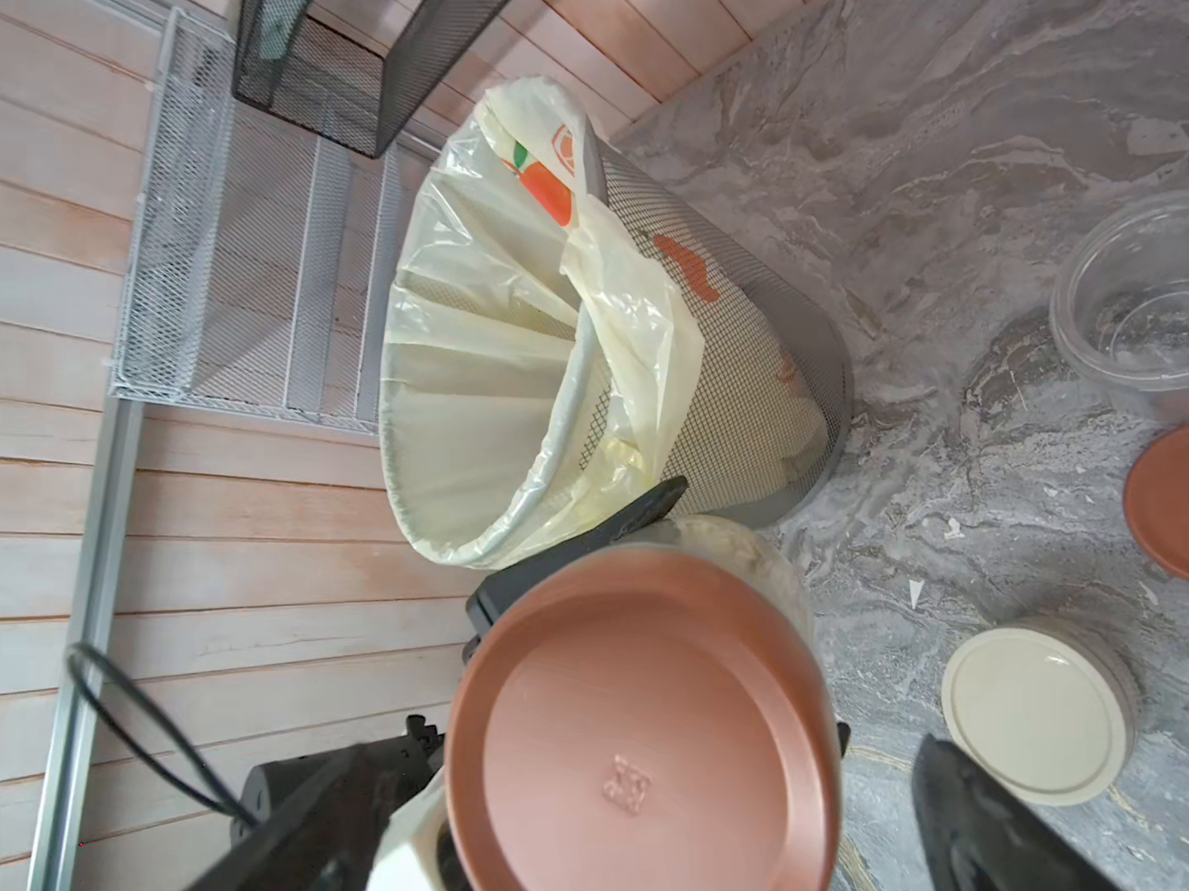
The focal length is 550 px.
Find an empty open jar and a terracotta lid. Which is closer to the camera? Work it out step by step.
Empty open jar: pixel (1180, 308), depth ~ 31.3 cm
Terracotta lid: pixel (640, 762), depth ~ 10.8 cm
Compare the depths: 10.8 < 31.3
Closer to the camera: terracotta lid
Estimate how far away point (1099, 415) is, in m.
0.334
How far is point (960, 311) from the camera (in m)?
0.393
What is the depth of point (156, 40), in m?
0.600
